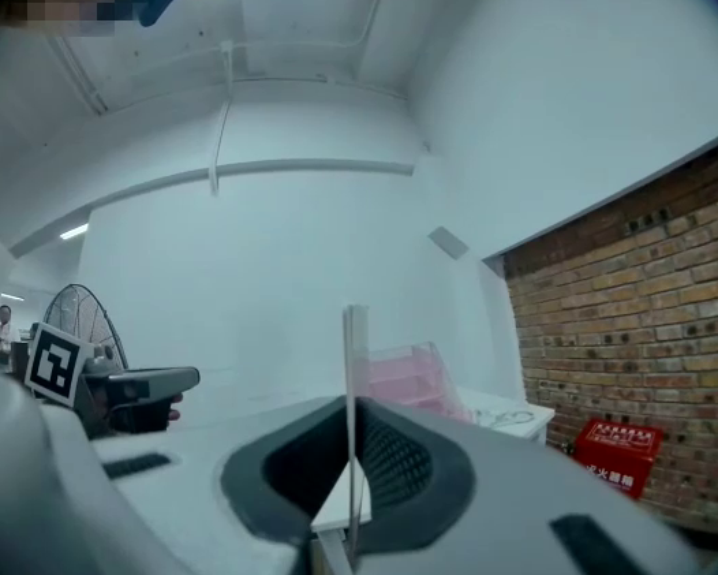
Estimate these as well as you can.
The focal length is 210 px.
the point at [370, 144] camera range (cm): 116.2
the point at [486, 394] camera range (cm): 73.1
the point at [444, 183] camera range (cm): 109.2
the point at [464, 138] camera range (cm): 94.3
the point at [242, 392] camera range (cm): 78.4
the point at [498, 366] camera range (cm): 90.0
